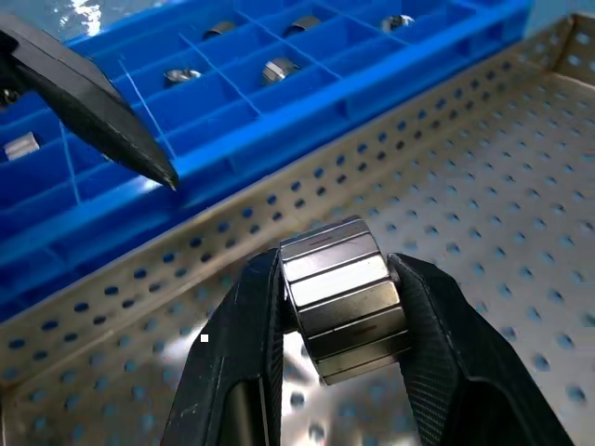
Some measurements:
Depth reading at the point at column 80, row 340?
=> 0.186 m.
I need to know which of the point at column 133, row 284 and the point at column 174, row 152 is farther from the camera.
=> The point at column 174, row 152.
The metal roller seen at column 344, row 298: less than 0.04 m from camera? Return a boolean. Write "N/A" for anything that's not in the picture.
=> False
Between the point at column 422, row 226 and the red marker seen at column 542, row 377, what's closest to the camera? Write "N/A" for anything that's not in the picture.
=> N/A
